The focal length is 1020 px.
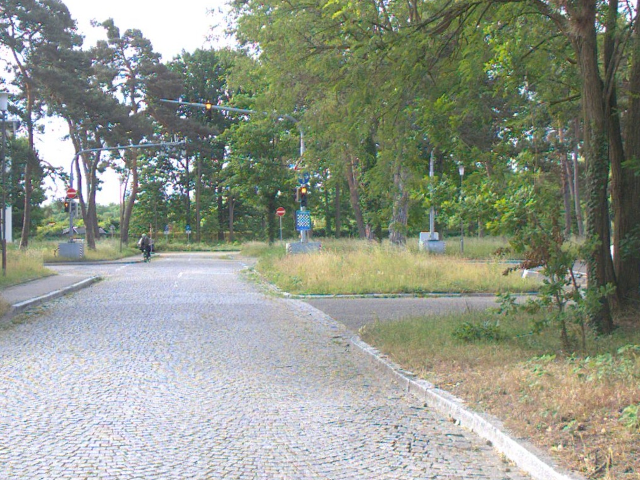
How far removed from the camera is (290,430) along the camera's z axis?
319 inches

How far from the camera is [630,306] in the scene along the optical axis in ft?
47.3

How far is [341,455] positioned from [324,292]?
64.1 ft

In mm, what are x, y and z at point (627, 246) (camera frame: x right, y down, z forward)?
(3948, 73, 13633)

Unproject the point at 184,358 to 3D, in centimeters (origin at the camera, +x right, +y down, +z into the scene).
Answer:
(-169, 141, 1266)

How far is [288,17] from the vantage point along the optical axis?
1559cm

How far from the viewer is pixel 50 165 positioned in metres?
65.7

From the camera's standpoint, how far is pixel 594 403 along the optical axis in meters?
8.07

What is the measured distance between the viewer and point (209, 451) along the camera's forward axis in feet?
23.9

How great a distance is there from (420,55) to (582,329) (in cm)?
599

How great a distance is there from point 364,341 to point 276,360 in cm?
248

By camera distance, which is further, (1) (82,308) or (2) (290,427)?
(1) (82,308)

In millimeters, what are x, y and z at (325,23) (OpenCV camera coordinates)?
(71, -3107, 15456)

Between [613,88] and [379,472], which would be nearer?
[379,472]

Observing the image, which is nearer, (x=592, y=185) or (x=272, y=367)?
(x=272, y=367)

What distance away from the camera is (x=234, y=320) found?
59.7 feet

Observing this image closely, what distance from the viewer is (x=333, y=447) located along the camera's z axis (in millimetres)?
7502

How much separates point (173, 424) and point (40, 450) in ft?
4.37

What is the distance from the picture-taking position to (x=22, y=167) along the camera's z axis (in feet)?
194

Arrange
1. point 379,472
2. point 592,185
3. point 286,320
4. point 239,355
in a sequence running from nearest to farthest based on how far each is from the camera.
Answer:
point 379,472
point 239,355
point 592,185
point 286,320

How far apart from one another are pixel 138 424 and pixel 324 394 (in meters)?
2.49

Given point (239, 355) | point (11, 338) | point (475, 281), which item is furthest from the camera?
point (475, 281)

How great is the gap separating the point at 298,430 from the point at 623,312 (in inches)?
299
